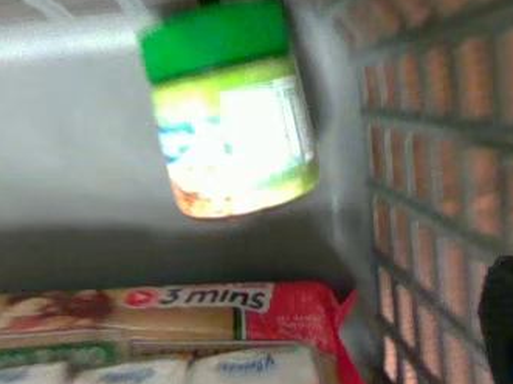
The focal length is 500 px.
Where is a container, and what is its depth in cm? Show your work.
Position in the image: (250, 144)
Opposite edges: (207, 6), (253, 210)
Size in pixels = √((253 - 207)² + (210 - 6)²) = 209 px
Physical size ≈ 8.8 cm
Distance = focal length × physical size / size in pixels = 500 × 8.8 / 209 = 21.1 cm
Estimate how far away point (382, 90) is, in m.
0.221
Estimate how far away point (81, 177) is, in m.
0.266
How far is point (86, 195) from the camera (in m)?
0.267
